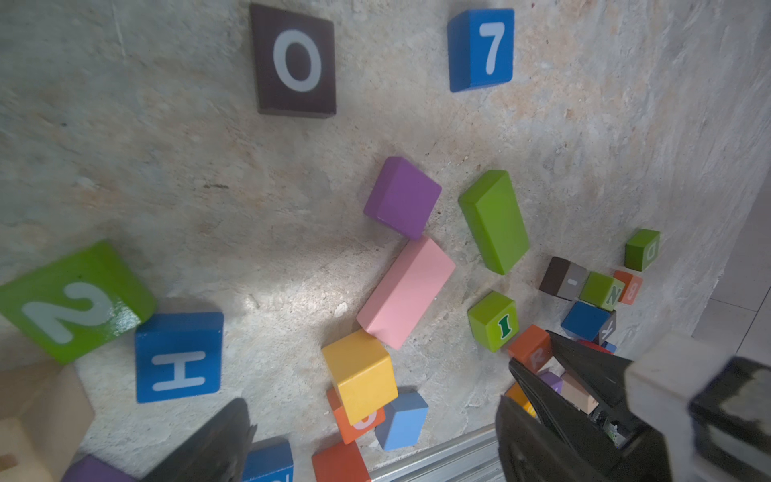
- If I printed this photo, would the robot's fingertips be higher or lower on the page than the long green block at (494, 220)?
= lower
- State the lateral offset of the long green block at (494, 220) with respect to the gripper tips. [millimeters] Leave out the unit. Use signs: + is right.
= 73
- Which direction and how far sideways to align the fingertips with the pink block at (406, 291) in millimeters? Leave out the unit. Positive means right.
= 18
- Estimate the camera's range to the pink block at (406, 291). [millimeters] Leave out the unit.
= 148
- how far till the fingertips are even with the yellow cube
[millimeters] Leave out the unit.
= 30
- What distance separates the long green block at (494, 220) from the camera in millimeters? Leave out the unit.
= 163
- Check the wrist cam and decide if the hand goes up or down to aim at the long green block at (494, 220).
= up
